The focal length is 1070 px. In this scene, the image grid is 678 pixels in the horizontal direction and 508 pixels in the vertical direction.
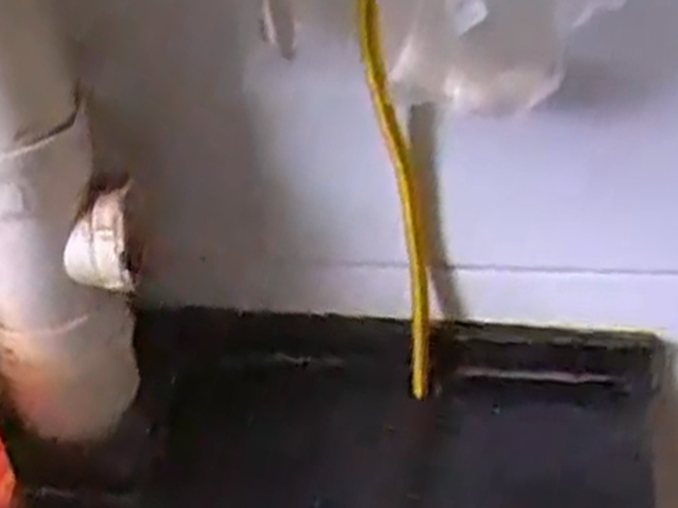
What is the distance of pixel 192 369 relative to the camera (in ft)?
3.14

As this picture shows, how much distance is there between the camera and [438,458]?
0.99 metres

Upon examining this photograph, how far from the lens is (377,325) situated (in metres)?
0.93

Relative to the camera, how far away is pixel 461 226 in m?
0.85

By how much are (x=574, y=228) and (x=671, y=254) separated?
0.256ft

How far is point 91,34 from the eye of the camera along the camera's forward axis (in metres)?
0.77

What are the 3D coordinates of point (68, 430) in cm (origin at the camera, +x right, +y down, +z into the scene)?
(-21.7, 14.2, 83.8)

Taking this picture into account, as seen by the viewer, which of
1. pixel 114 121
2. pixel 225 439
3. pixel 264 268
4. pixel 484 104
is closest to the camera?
pixel 484 104

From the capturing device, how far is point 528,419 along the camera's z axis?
0.95 meters

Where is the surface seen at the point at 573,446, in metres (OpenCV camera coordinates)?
(0.209, 0.172, 0.964)

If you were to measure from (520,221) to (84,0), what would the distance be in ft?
1.21

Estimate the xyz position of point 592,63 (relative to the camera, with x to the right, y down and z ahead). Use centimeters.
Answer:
(16.0, -12.1, 69.7)

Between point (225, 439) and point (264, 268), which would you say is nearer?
point (264, 268)

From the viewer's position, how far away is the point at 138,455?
3.015ft

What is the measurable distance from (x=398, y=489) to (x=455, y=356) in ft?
0.54

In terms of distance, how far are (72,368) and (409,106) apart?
1.062 feet

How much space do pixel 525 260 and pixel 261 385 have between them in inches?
10.43

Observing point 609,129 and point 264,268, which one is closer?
point 609,129

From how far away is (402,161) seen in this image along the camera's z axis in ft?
2.65

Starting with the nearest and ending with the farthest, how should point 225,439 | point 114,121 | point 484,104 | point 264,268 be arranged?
point 484,104
point 114,121
point 264,268
point 225,439

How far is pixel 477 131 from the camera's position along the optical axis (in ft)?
2.51

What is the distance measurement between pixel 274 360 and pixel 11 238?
29.6cm

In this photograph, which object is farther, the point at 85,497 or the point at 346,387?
the point at 346,387
